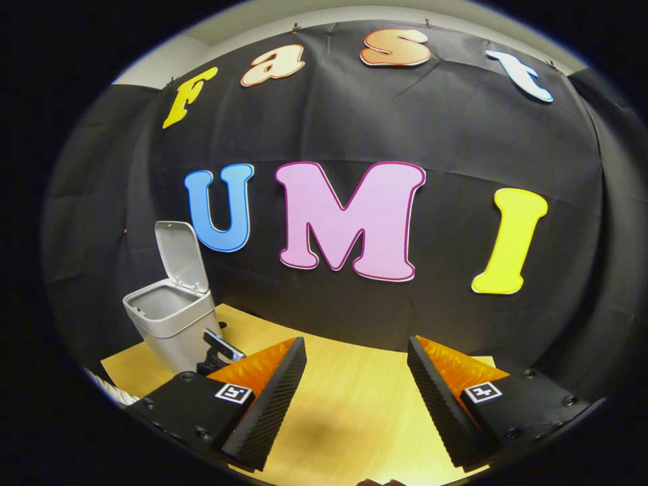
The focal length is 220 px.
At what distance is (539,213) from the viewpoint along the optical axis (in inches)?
13.34

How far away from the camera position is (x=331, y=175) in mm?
538

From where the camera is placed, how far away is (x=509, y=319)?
44.2 centimetres

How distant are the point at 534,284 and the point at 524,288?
42mm

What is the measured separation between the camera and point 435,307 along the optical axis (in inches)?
21.00

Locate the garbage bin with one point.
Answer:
(172, 322)

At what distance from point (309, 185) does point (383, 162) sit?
0.20m

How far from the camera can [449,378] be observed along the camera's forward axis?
0.07 m

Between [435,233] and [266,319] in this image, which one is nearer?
[435,233]

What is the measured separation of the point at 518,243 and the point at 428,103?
0.48m

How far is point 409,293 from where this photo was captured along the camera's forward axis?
0.55 metres

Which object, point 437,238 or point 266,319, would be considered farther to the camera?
point 266,319

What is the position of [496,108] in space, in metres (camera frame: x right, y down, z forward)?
(0.424, -0.416, 0.313)

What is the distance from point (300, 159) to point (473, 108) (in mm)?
501

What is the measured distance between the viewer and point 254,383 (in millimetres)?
84

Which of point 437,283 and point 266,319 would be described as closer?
point 437,283

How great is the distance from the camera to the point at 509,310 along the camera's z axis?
437 mm

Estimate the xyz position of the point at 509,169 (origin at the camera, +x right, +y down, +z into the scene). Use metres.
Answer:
(0.448, -0.216, 0.354)
